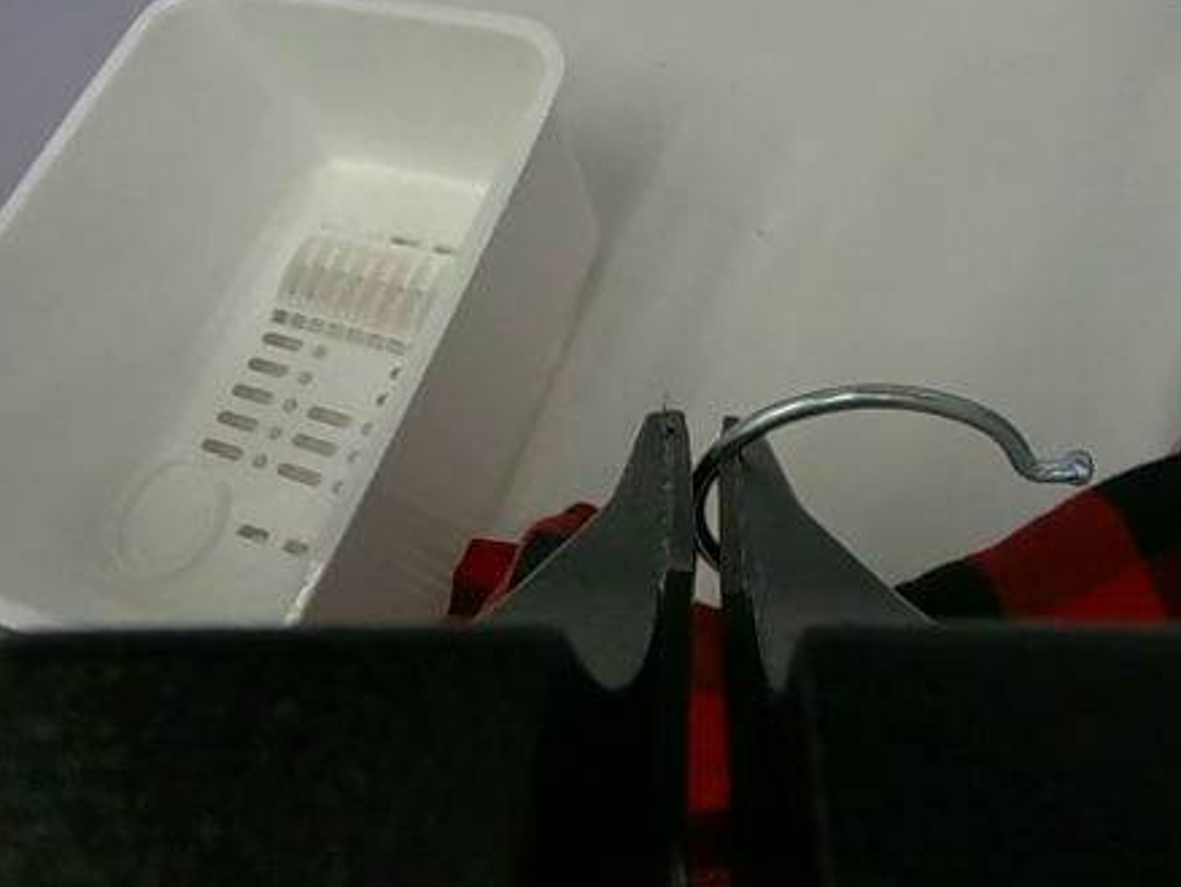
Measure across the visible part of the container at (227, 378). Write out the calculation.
Real size: about 29.3 cm
Opposite edges: (0, 215), (526, 430)
Size in pixels = sqrt((526 - 0)^2 + (430 - 215)^2) = 568 px
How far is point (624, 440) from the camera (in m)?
0.600
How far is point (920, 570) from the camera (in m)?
0.534
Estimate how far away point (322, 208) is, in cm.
69.5
